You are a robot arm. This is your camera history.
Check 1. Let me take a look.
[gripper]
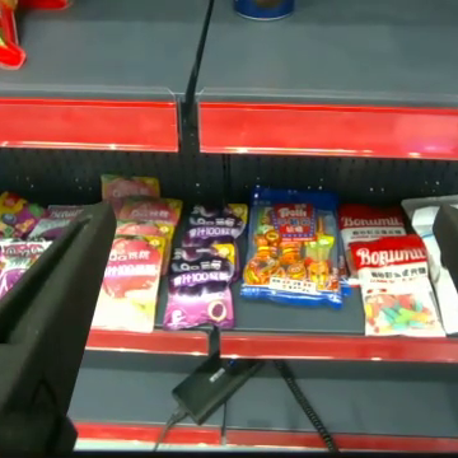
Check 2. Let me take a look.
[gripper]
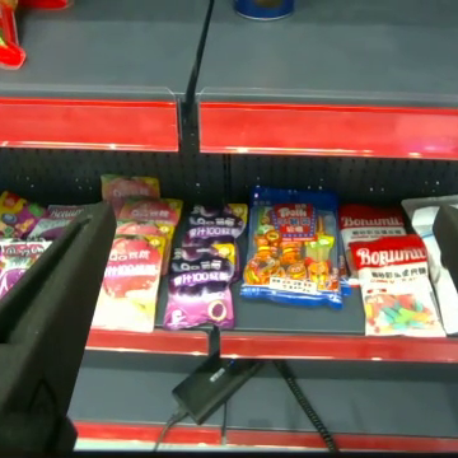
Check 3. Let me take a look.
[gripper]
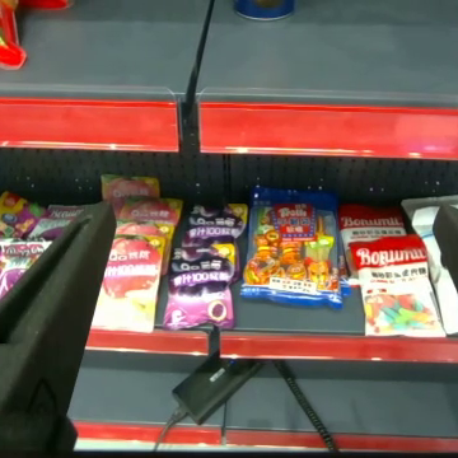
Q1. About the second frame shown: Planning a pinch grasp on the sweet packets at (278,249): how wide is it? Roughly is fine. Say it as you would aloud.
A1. One hundred fifty-six millimetres

